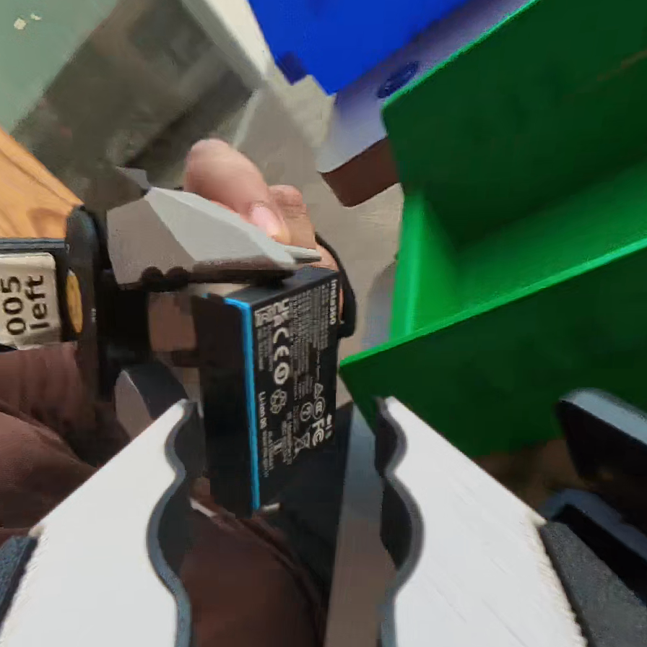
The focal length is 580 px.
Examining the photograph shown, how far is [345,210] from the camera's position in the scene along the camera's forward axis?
224.0cm

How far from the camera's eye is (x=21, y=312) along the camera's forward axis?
0.811 feet

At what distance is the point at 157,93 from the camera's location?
4.432m

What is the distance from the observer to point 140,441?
0.112 m

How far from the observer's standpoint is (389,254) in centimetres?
181.3

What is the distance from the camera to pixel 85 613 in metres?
0.069

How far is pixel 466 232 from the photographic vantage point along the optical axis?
0.423m

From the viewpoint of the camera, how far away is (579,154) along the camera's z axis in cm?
38.2
